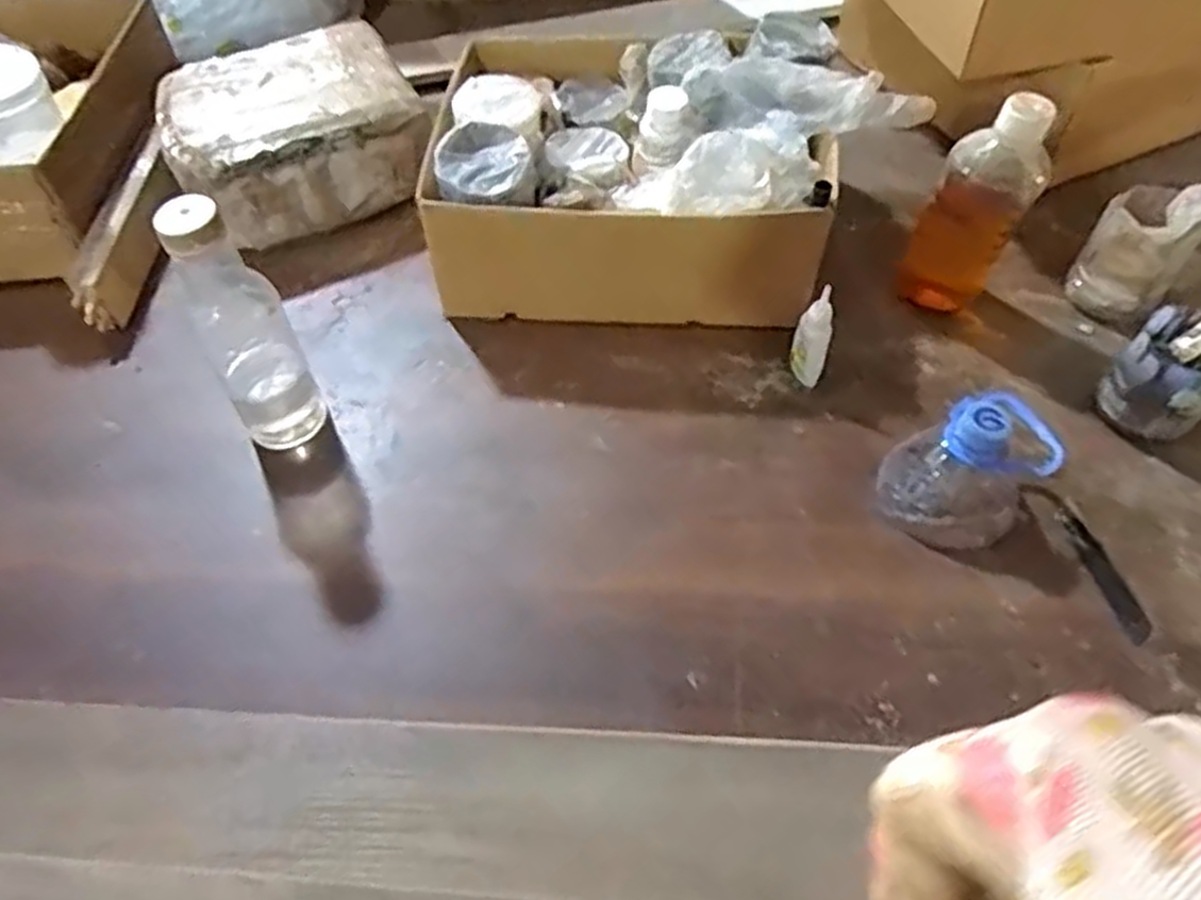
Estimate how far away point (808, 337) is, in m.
0.647
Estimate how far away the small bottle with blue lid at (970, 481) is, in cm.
57.9
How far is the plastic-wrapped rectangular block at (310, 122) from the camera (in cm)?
86.2
